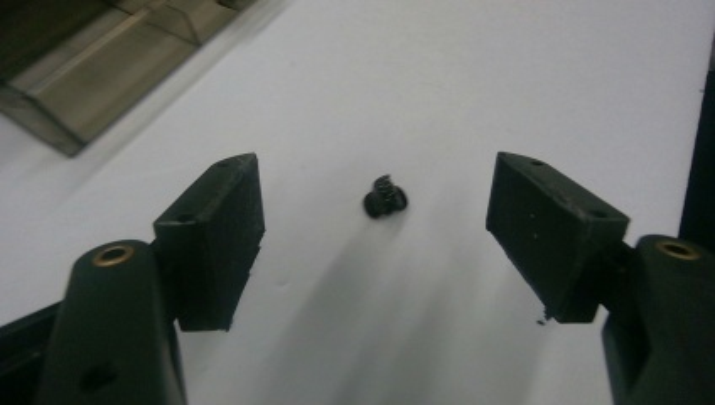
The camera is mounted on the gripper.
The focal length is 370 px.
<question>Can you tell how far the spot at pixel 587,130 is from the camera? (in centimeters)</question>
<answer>15.7 cm.</answer>
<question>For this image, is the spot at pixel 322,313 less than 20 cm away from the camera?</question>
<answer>Yes.</answer>
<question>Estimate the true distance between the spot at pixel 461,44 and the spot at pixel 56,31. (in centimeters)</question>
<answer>20.9 cm.</answer>
